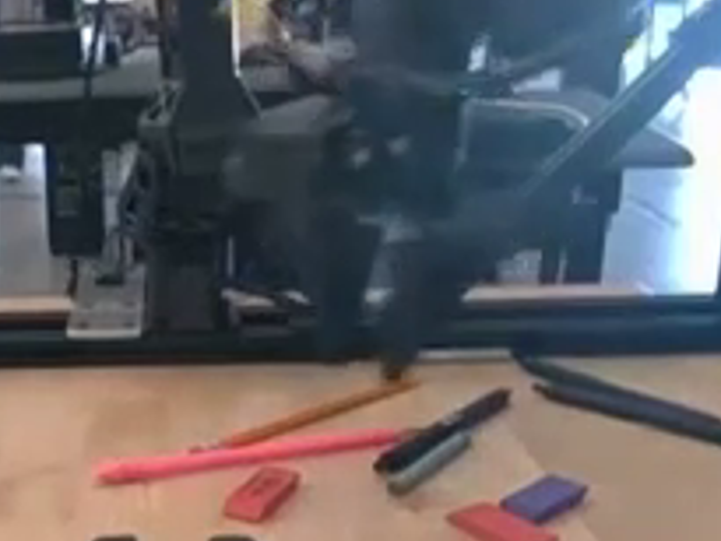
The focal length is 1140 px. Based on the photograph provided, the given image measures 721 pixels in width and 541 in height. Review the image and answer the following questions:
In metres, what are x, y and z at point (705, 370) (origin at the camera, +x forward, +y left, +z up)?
(0.771, -0.204, -0.065)

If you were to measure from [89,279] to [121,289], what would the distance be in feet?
0.178

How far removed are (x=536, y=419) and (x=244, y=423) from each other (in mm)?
162

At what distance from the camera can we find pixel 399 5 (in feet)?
1.677

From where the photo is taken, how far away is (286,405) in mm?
678

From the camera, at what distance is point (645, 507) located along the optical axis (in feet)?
1.862

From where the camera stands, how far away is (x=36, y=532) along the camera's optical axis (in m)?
0.507

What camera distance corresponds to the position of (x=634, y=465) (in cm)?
61.9

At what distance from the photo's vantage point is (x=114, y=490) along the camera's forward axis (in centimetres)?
55.6

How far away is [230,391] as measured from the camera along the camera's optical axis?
70.2cm

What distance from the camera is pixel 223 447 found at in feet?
2.008

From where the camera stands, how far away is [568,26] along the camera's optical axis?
47.7cm

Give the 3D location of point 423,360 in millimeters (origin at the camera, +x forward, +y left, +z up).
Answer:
(774, -37, -60)

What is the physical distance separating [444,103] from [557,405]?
0.248 meters

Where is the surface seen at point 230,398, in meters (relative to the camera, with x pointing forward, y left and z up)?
(0.688, 0.079, -0.077)

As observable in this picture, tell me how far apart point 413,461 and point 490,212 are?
0.147m
